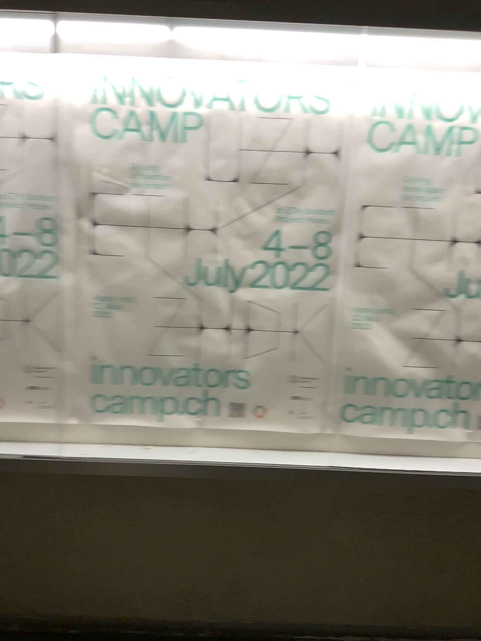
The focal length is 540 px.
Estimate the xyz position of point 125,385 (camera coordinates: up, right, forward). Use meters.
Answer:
(-0.25, -0.40, 1.88)

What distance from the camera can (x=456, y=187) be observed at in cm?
177

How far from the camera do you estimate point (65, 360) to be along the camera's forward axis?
6.14 ft

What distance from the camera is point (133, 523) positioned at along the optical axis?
6.60 feet

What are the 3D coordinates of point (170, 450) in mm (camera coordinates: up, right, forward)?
(-486, -245, 1894)

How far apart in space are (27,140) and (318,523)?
5.56 ft

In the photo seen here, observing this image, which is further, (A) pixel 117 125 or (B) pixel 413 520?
(B) pixel 413 520

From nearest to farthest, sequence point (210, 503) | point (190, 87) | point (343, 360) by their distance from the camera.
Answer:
point (190, 87), point (343, 360), point (210, 503)

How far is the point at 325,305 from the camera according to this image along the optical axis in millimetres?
1834

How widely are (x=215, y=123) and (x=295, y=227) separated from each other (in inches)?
16.9

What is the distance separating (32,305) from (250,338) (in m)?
0.76

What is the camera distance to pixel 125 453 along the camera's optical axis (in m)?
1.86

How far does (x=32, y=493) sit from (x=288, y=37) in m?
1.79

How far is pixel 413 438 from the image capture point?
1918 mm

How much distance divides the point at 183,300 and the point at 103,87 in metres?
0.73

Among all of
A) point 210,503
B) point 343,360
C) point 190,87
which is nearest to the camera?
point 190,87

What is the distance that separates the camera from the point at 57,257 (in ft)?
5.94

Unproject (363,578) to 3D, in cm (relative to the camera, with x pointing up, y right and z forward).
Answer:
(-101, 47, 204)

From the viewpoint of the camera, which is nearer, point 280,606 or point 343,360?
point 343,360

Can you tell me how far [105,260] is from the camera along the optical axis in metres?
1.81

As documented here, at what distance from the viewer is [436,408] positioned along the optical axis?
1.89 metres

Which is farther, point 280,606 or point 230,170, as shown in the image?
point 280,606

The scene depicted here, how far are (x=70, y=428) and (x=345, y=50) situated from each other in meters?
1.54
